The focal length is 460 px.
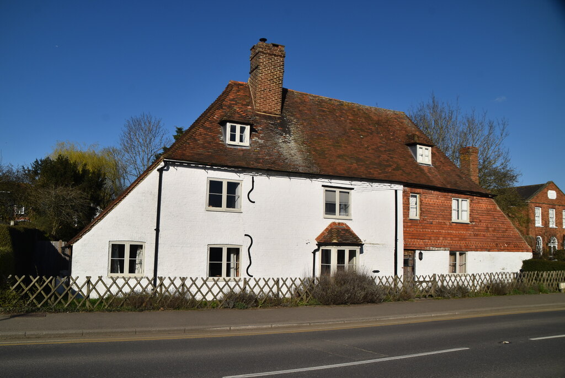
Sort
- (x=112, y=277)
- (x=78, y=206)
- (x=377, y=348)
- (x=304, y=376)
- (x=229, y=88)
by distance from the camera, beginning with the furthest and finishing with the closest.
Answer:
(x=78, y=206) → (x=229, y=88) → (x=112, y=277) → (x=377, y=348) → (x=304, y=376)

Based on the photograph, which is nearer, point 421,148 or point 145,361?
point 145,361

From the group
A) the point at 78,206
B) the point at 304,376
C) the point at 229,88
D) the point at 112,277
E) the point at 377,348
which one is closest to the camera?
the point at 304,376

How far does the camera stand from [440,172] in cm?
2473

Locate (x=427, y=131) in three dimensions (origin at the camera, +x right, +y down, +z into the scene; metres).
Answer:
(12.00, -4.71, 37.84)

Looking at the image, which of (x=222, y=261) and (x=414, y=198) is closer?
(x=222, y=261)

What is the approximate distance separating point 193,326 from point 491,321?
9.53 metres

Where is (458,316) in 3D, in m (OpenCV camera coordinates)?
(6.24, 4.52, 16.22)

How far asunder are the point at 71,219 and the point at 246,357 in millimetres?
22237

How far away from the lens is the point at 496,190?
3581cm

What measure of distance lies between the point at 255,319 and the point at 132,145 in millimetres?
30151

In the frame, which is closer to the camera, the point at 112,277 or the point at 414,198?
the point at 112,277

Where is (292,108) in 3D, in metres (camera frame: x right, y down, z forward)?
(0.49, -4.07, 23.23)

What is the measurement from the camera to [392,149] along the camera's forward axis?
79.4 feet

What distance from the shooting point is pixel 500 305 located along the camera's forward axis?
18438 mm

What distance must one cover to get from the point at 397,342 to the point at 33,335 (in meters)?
8.58

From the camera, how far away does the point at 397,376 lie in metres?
7.75

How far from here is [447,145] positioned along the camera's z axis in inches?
1462

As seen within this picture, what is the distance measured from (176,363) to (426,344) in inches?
228

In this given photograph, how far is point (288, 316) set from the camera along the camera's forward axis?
1461 cm

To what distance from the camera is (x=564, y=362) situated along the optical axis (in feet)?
29.5

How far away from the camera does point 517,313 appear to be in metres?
17.2

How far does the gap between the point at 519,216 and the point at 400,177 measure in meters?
21.5
